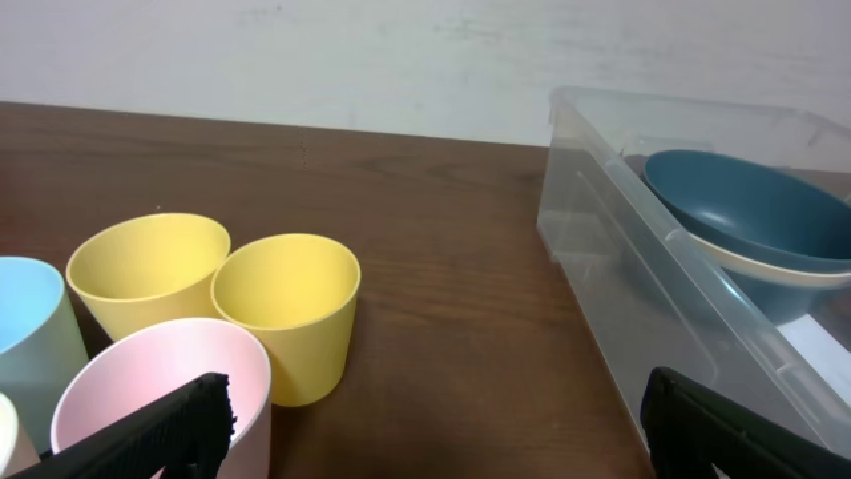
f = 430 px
1. Must the jaws be moved left so they line up with the dark blue bowl seen at (758, 212)? (Y/N)
N
2. please estimate depth for the yellow cup seen at (287, 280)
roughly 27.4 cm
3. how far left or right do the fingers have to go to be in line with the yellow cup seen at (287, 280)
8.9 cm left
4. Depth of the dark blue bowl seen at (758, 212) from the viewer?
roughly 39.8 cm
